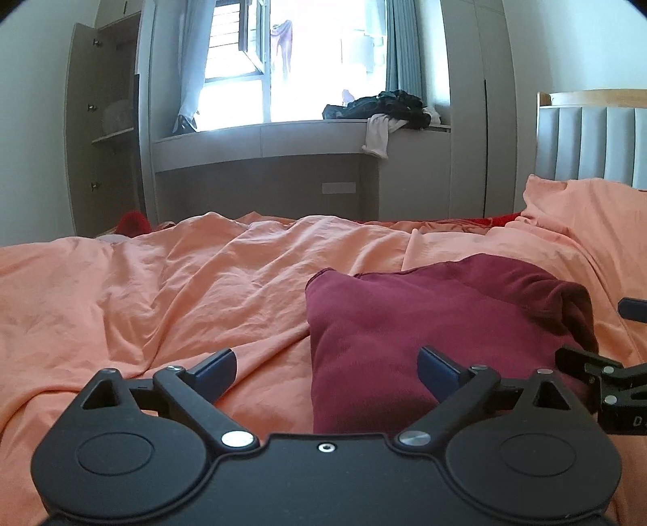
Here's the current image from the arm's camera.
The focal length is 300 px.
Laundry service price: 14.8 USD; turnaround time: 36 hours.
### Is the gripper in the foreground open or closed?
It is open.

### How far into the scene is the open wardrobe @ (109, 121), counting from the camera?
About 1.5 m

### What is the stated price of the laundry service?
The stated price of the laundry service is 14.8 USD.

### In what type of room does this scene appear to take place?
A bedroom

### Is the separation between the orange bedsheet @ (182, 283) and the camera under 0.2 m? (Y/N)
N

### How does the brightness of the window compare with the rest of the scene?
The window is overexposed and far brighter than the rest of the scene.

### how far apart the open wardrobe @ (109, 121) and pixel (93, 321)
About 2.0 m

